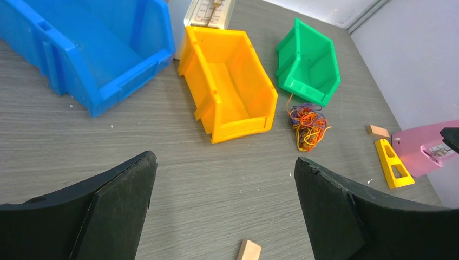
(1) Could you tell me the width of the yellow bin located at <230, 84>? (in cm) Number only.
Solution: 12.8
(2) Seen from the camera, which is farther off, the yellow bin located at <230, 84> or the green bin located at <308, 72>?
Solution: green bin
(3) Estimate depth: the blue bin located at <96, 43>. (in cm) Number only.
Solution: 35.9
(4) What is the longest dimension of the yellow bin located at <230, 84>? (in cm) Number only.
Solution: 18.6
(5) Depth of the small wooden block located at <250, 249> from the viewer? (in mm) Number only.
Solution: 318
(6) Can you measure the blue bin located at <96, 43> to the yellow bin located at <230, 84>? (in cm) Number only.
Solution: 23.3
